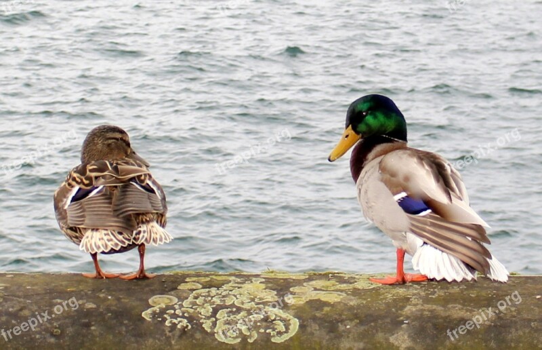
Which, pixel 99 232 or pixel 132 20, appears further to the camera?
pixel 132 20

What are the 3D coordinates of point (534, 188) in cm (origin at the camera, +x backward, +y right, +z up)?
(-2215, 326, -16)

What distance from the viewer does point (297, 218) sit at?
779 inches

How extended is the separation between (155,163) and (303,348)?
56.9ft

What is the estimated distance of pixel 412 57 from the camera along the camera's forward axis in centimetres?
3375

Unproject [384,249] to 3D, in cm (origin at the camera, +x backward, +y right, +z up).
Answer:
(-1863, 118, -77)

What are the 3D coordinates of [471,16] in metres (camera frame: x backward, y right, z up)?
(-40.58, 4.55, 3.59)

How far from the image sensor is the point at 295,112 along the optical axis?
26433mm

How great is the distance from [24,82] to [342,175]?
8309mm

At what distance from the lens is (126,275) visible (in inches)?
293

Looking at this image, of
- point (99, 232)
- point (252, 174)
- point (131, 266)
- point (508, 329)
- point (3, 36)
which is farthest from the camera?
point (3, 36)

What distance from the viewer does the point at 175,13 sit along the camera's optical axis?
39.4m

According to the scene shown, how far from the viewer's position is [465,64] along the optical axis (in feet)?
108

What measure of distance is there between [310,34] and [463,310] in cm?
3054

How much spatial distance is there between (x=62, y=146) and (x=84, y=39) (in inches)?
441

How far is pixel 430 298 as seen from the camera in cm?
588

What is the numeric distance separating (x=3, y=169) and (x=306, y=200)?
12.5 feet

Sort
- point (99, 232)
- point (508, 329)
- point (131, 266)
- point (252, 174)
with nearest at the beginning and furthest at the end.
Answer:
point (508, 329), point (99, 232), point (131, 266), point (252, 174)

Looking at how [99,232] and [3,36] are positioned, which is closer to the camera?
[99,232]

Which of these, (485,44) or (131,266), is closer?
(131,266)

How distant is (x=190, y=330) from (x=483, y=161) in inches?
718

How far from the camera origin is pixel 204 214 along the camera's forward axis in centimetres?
1986

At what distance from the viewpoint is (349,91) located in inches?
1127
